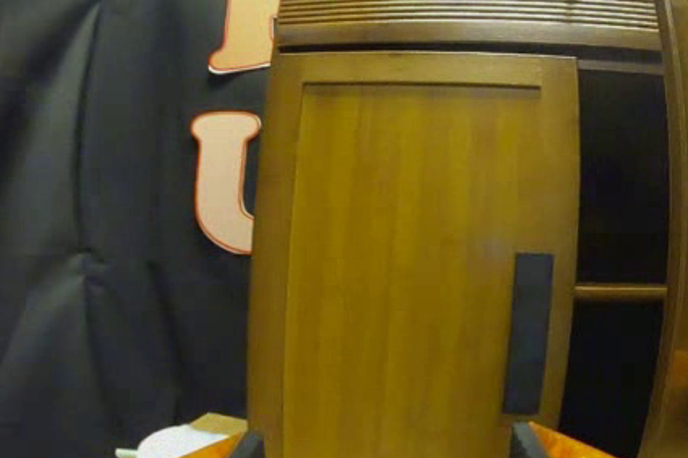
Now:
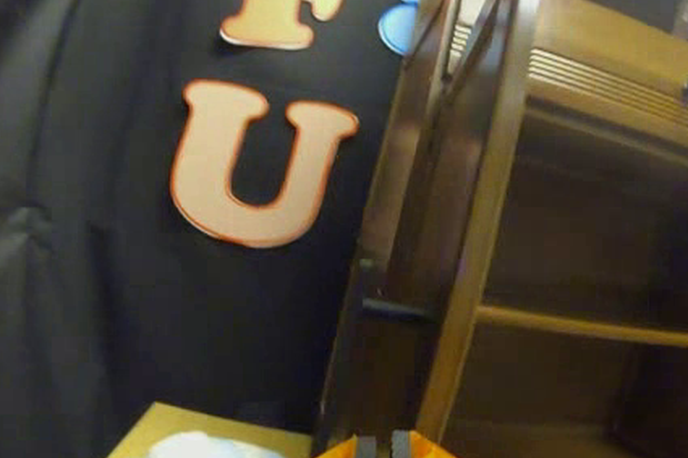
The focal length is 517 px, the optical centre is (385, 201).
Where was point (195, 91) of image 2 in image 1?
[199, 125]
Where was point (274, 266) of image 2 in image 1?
hidden
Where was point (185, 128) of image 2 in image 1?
[197, 160]
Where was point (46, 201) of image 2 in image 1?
[97, 246]
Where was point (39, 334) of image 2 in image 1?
[109, 359]
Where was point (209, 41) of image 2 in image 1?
[203, 77]
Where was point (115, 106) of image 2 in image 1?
[141, 151]
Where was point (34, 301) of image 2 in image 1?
[100, 331]
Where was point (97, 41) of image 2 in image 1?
[114, 99]
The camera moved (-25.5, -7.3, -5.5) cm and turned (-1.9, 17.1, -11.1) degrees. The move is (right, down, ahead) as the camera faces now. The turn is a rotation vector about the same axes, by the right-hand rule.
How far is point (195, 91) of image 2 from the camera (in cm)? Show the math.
In image 1: (199, 125)
Lens distortion: too large to triangulate
Depth by eye ≈ 89.8 cm
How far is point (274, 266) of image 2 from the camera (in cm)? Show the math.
In image 1: hidden, so can't triangulate
Depth by eye ≈ 91.2 cm
